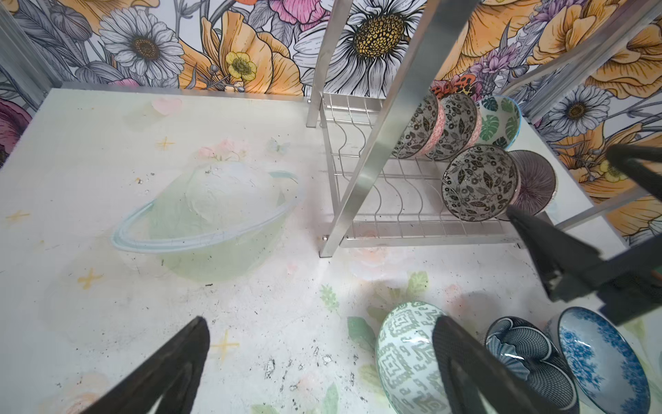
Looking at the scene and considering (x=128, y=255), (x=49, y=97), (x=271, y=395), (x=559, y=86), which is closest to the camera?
(x=271, y=395)

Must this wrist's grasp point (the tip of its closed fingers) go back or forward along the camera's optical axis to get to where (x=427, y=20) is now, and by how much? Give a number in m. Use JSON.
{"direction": "forward", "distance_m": 0.019}

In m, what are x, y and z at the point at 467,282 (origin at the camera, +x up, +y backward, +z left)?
(-0.127, -0.381, -0.239)

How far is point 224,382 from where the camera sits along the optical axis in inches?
10.34

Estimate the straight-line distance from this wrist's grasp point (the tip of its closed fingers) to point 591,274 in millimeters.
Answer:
189

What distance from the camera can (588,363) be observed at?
0.334 m

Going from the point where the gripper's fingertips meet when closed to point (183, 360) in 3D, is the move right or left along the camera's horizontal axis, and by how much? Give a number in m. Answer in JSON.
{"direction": "left", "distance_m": 0.045}

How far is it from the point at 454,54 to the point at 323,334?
2.023 ft

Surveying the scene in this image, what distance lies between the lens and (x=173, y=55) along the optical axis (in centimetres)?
45.2

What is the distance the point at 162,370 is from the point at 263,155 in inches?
15.49

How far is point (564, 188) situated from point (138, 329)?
33.56 inches

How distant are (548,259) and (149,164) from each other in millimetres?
521

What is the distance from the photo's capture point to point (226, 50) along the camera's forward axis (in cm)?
45.8

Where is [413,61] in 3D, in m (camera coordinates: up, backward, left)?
(0.070, -0.126, -0.050)

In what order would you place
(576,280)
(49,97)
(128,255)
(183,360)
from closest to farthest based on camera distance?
(183,360)
(576,280)
(128,255)
(49,97)

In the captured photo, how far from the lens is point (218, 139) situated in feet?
1.422

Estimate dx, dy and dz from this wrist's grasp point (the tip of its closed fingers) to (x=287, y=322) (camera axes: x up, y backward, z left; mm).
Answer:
(-99, -210, 46)

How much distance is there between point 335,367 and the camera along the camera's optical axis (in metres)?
0.288

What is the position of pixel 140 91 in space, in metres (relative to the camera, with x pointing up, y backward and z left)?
(0.208, -0.478, 0.375)

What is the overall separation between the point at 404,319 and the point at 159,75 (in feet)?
2.022

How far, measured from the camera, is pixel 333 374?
284mm

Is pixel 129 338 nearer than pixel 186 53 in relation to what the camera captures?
Yes

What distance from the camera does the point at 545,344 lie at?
0.295 meters

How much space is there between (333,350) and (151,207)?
1.056 feet

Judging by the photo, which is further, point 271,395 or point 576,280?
point 271,395

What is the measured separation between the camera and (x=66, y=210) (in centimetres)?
32.2

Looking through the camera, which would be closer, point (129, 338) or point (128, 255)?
point (129, 338)
